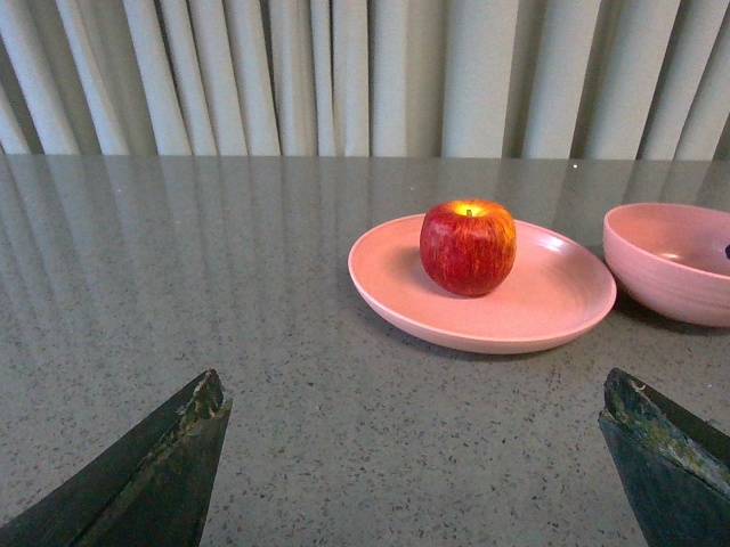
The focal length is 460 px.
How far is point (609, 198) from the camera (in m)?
0.57
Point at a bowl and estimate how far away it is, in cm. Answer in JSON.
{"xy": [688, 284], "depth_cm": 28.0}
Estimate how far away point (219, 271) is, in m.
0.39
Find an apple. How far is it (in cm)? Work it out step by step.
Location: (468, 234)
Edge pixels: (420, 247), (516, 247)
Size in the image = 516 − 420 = 96 px
Actual size ≈ 6.8 cm
Distance = focal length × actual size / size in the image = 460 × 6.8 / 96 = 32.6 cm
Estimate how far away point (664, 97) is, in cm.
67.1
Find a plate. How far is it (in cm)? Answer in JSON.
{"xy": [556, 293], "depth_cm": 34.8}
